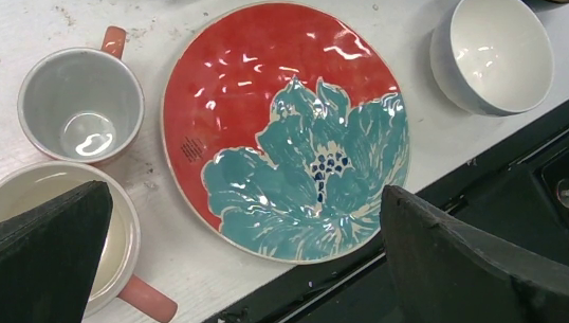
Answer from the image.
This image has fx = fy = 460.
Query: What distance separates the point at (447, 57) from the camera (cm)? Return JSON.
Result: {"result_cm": 39.7}
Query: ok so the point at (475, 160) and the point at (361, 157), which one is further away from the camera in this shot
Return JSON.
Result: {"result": "point at (475, 160)"}
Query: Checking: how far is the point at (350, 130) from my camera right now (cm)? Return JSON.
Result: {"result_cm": 40.3}
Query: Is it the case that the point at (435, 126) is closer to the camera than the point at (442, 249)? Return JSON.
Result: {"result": false}
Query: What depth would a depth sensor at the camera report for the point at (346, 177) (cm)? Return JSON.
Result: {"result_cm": 39.4}
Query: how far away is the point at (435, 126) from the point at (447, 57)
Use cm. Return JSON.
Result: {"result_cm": 7.8}
